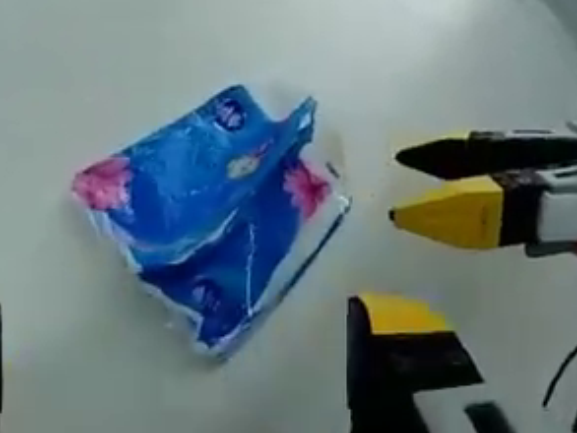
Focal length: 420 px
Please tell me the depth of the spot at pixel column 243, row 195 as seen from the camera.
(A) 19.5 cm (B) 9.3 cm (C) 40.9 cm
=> A
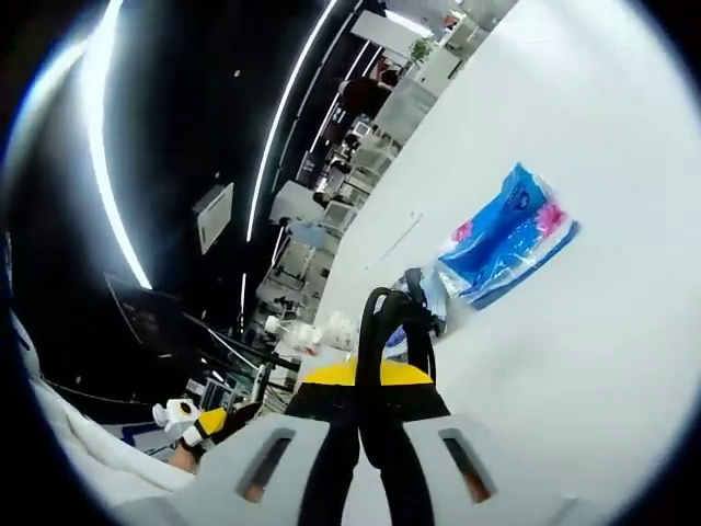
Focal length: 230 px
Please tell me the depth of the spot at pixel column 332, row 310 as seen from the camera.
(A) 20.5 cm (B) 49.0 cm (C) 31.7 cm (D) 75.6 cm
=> D
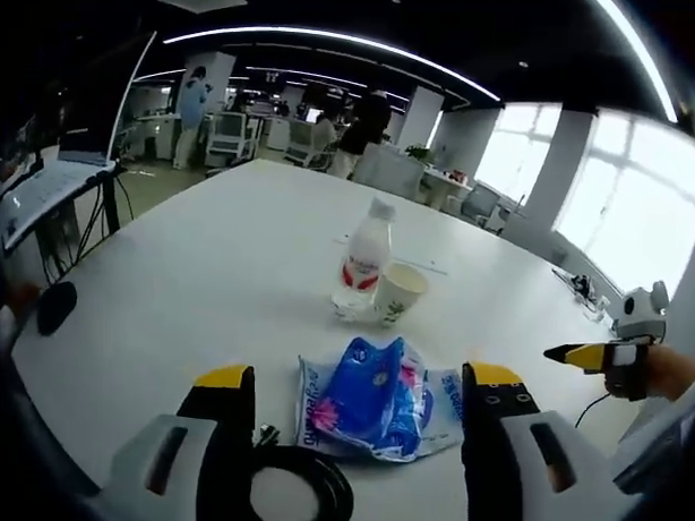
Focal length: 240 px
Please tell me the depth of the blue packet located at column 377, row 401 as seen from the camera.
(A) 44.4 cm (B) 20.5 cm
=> B
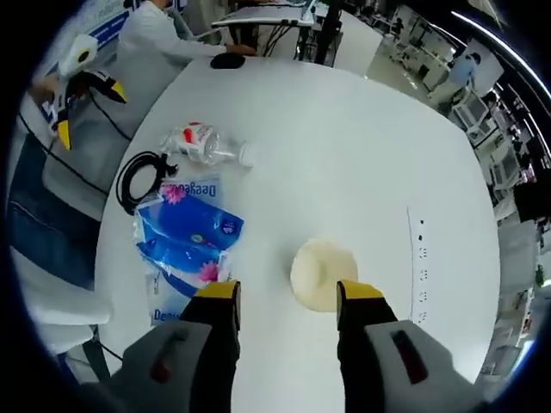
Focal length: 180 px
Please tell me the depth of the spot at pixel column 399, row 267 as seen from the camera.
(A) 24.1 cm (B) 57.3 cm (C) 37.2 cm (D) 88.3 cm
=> A
